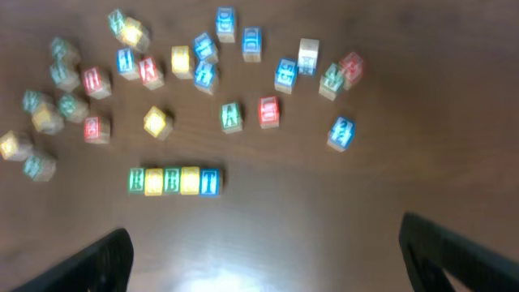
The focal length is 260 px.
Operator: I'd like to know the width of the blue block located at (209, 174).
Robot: The width of the blue block located at (209, 174) is 3.1 centimeters.
